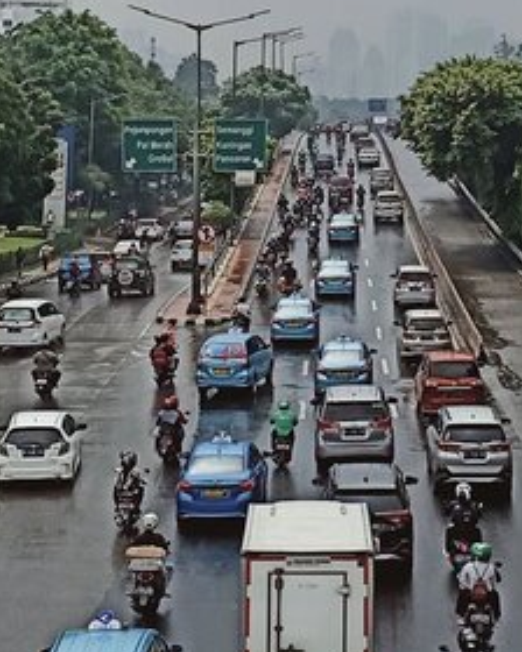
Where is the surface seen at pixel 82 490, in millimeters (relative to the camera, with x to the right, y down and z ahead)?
(-3271, 3020, 34285)

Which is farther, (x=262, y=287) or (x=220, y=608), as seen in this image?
(x=262, y=287)

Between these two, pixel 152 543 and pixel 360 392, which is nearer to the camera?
pixel 152 543

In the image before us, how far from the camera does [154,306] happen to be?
67253 mm

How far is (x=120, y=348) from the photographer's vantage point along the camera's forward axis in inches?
2186

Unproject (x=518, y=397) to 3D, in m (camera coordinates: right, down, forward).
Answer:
(6.42, 1.78, 45.64)

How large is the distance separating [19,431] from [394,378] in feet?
55.4

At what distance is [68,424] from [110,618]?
1506 centimetres

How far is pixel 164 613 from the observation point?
25.1 metres

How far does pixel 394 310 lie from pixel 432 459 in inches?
1132

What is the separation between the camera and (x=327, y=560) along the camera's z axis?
19101mm

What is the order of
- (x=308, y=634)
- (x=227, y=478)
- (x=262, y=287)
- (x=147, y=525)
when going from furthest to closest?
(x=262, y=287) > (x=227, y=478) > (x=147, y=525) > (x=308, y=634)

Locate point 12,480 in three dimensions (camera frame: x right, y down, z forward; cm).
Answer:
(-455, 284, 3433)

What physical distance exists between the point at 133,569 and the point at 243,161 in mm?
47233

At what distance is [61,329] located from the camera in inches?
2255

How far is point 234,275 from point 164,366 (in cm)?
2864

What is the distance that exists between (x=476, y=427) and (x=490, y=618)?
491 inches

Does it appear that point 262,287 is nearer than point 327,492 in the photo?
No

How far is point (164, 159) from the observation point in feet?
235

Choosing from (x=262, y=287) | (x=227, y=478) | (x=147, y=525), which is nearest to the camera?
(x=147, y=525)

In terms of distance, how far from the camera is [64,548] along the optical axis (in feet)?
96.5

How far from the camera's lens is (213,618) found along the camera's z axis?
24.9 metres

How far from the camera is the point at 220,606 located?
83.7ft
